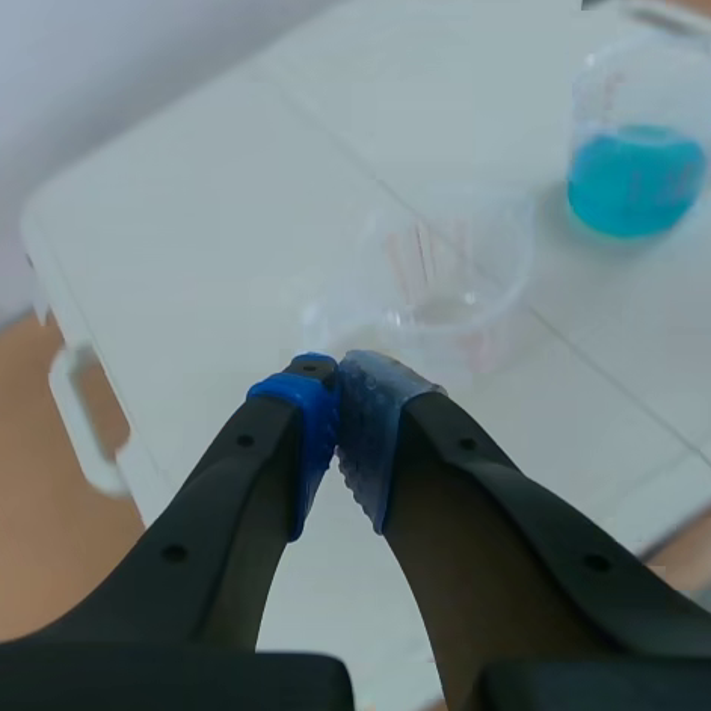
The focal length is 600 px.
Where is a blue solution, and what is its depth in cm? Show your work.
Position in the image: (636, 177)
Edge pixels: (571, 169), (698, 194)
Span in pixels = sqrt((698 - 571)^2 + (194 - 169)^2) = 129 px
True span: about 7.4 cm
Distance from the camera = focal length * true span / span in pixels = 600 * 7.4 / 129 = 34.4 cm
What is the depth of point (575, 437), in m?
0.32
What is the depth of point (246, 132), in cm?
53.9
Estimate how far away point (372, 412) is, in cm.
11.1
